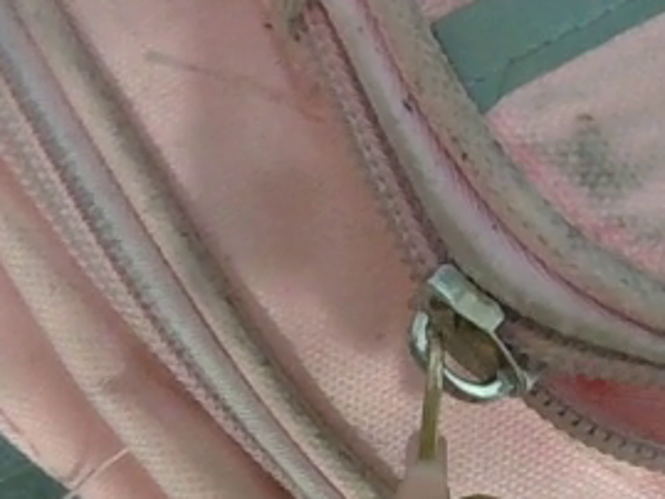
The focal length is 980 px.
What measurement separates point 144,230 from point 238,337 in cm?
1.6

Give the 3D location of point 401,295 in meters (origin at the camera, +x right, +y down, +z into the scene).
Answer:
(0.008, 0.005, 0.114)

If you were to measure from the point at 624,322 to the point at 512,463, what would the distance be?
0.094 feet

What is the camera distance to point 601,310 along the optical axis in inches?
3.93

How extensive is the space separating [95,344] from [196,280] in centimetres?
2.0

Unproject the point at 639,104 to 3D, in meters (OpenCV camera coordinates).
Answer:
(0.032, -0.015, 0.100)

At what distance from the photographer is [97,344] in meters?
0.125

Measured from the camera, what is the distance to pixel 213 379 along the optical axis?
0.116 m

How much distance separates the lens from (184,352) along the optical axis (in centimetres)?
11.5

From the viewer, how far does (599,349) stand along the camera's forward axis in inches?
4.08

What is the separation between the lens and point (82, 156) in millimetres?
110

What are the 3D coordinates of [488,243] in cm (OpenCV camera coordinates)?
(1.6, -0.1, 9.9)

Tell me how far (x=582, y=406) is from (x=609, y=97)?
3.6 cm

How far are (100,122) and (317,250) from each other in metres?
0.028

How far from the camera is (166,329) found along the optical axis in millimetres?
115

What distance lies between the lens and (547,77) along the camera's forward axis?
98 mm

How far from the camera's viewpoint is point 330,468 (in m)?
0.118

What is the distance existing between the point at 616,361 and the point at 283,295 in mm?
39
